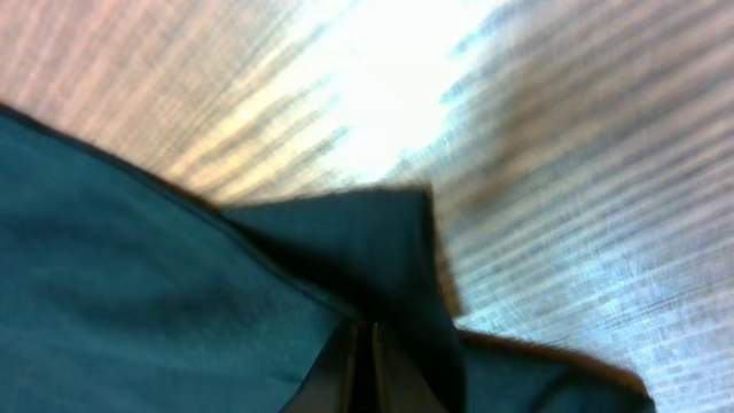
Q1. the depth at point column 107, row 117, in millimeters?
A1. 136 mm

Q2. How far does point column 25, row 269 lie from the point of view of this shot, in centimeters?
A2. 16.0 cm

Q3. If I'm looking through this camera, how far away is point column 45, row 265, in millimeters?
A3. 158 mm

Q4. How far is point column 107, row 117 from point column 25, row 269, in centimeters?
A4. 8.3 cm

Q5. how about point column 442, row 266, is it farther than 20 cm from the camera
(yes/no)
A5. no

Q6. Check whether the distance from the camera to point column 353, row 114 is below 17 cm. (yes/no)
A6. yes

